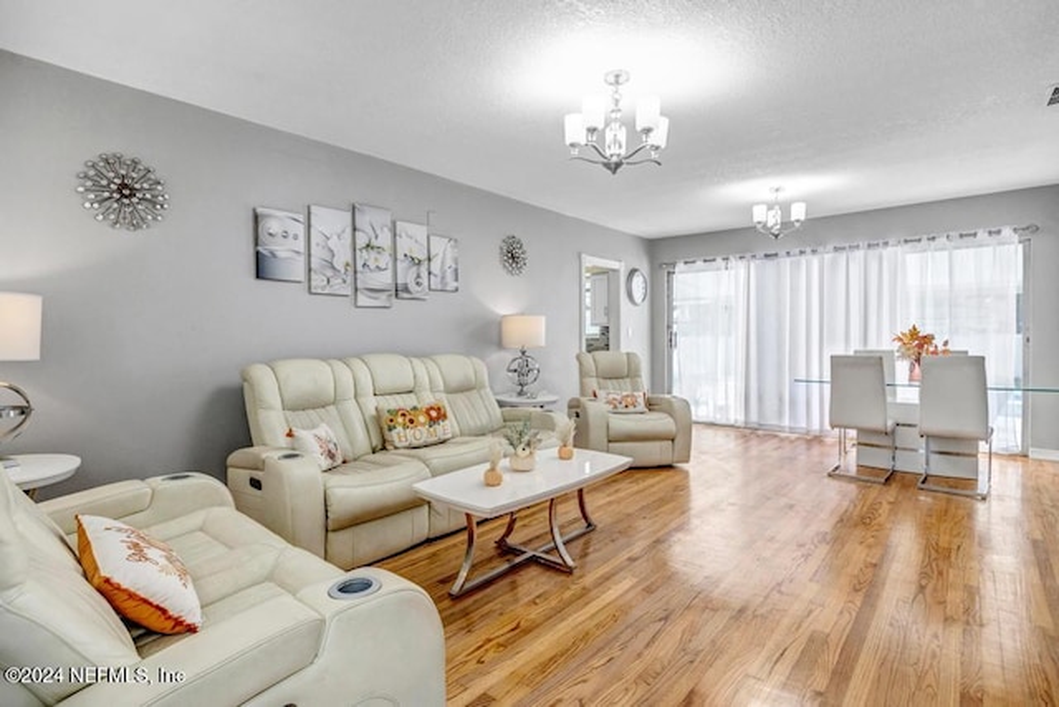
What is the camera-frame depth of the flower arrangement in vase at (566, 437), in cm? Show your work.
Opposite edges: (565, 420), (565, 460)
True size across the line of sight ≈ 28.6 cm
Apparent size = 460 - 420 = 40 px
Focal length ≈ 530 px
Distance from the camera = focal length × true size / apparent size = 530 × 28.6 / 40 = 378.9 cm
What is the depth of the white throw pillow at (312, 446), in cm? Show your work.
Opposite edges: (287, 431), (343, 462)
True size across the line of sight ≈ 35.9 cm
Apparent size = √((343 - 287)² + (462 - 431)²) = 64 px
Distance from the camera = focal length × true size / apparent size = 530 × 35.9 / 64 = 297.3 cm
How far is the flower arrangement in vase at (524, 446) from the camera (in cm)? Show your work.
Opposite edges: (522, 420), (522, 472)
True size across the line of sight ≈ 27.0 cm
Apparent size = 472 - 420 = 52 px
Distance from the camera = focal length × true size / apparent size = 530 × 27.0 / 52 = 275.2 cm
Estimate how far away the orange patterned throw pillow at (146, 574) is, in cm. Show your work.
Opposite edges: (76, 542), (202, 617)
True size across the line of sight ≈ 35.4 cm
Apparent size = √((202 - 76)² + (617 - 542)²) = 147 px
Distance from the camera = focal length × true size / apparent size = 530 × 35.4 / 147 = 127.6 cm
